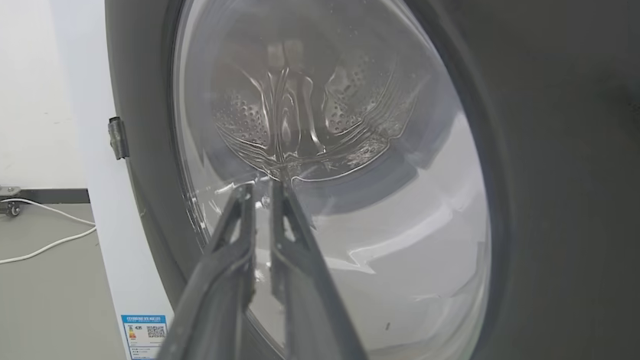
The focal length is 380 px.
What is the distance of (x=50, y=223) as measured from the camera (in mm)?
985

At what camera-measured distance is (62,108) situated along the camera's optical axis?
919 mm

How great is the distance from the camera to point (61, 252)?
0.881m

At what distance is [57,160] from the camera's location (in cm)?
100.1

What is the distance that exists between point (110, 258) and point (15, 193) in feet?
2.644

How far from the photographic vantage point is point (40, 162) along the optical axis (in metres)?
0.994

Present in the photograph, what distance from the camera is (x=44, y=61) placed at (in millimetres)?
861

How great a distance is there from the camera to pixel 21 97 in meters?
0.896

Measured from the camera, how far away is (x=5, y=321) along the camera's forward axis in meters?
0.684

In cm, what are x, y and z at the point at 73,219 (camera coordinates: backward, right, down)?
(-100.6, -71.9, 11.7)

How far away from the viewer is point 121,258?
1.639ft

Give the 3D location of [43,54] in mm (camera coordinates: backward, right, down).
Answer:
(-852, -704, -320)

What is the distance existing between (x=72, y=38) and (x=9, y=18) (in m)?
0.705

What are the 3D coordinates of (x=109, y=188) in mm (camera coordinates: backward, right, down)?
(-445, -267, 11)
